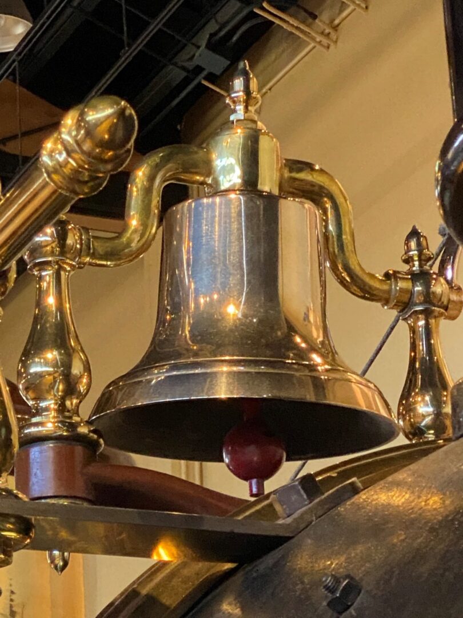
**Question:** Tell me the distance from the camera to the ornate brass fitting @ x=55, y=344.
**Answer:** 1.98 meters

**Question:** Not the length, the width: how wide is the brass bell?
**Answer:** 0.32 meters

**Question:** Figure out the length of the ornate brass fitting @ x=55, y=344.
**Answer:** 0.26 meters

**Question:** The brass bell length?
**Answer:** 0.52 meters

